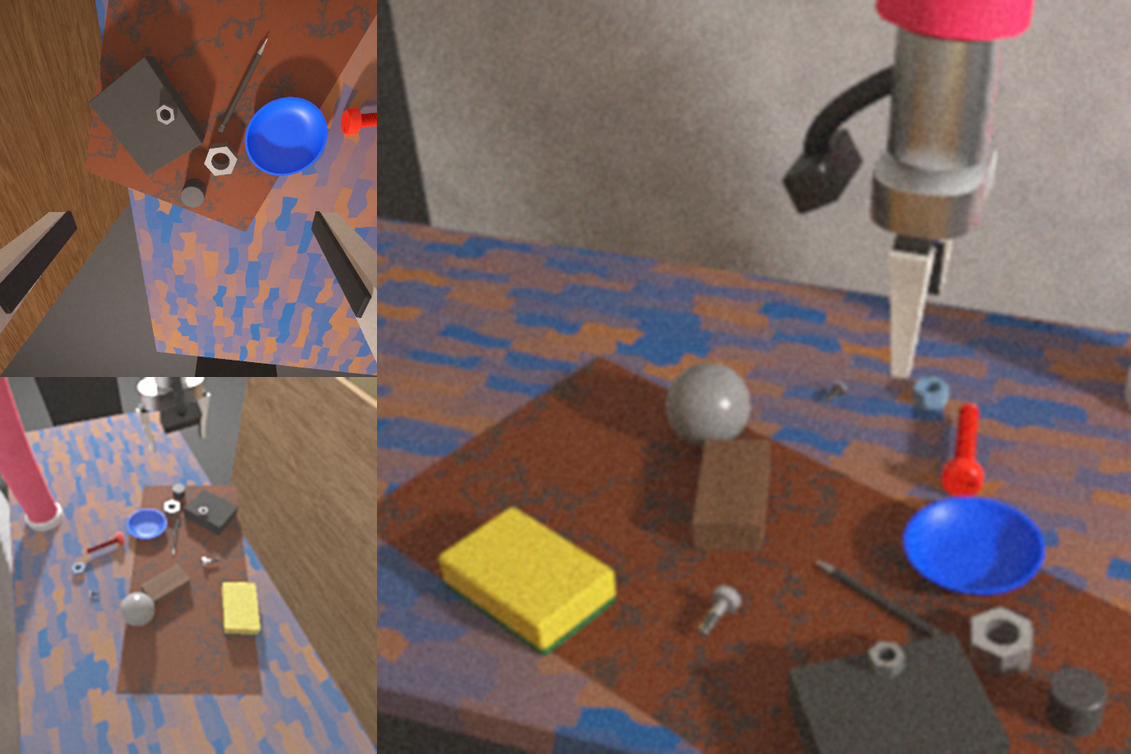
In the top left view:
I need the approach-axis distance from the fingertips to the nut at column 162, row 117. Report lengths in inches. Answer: Only counting the approach direction, the nut at column 162, row 117 is forward of the fingertip plane by 8.2 inches.
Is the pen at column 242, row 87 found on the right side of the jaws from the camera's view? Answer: yep
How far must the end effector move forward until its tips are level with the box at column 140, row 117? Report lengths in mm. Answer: Only counting the approach direction, the box at column 140, row 117 is forward of the fingertip plane by 215 millimetres.
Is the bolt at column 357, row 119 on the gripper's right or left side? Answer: Relative to the gripper, the bolt at column 357, row 119 is on the right.
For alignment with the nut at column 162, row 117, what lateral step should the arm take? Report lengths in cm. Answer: Compared with the fingertips, the nut at column 162, row 117 sits off to the side by 5.4 centimetres left.
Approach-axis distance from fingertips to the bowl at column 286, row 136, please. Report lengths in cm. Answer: Projected onto the approach axis, the distance from the fingertips to the bowl at column 286, row 136 comes to 23.2 centimetres.
